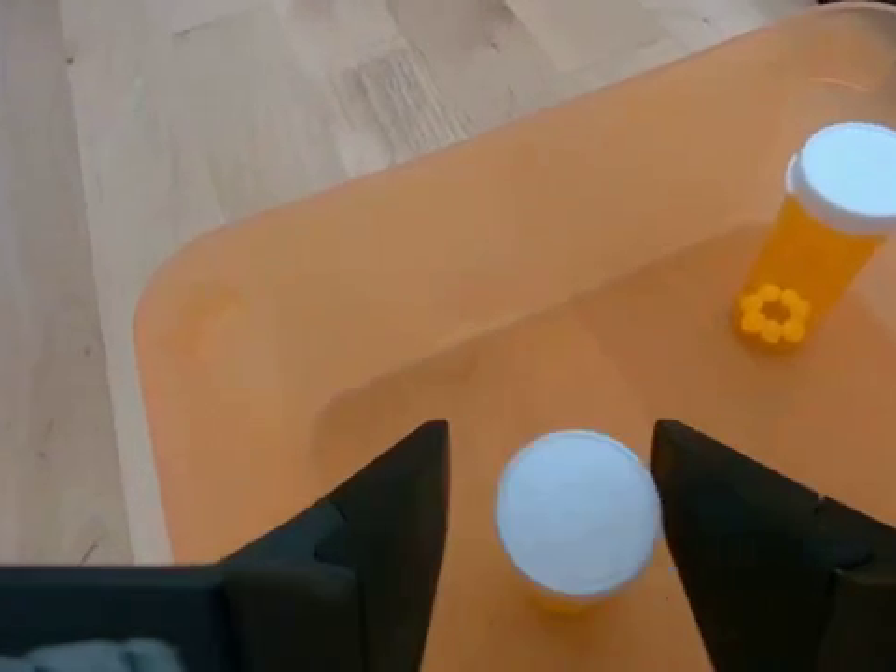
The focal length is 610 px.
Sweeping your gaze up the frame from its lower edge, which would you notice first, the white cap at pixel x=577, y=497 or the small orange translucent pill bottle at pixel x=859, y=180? The white cap.
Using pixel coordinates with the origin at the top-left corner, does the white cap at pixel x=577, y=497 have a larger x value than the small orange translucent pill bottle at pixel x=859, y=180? No.
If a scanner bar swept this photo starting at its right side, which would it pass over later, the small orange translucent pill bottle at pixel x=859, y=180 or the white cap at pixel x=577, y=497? The white cap.
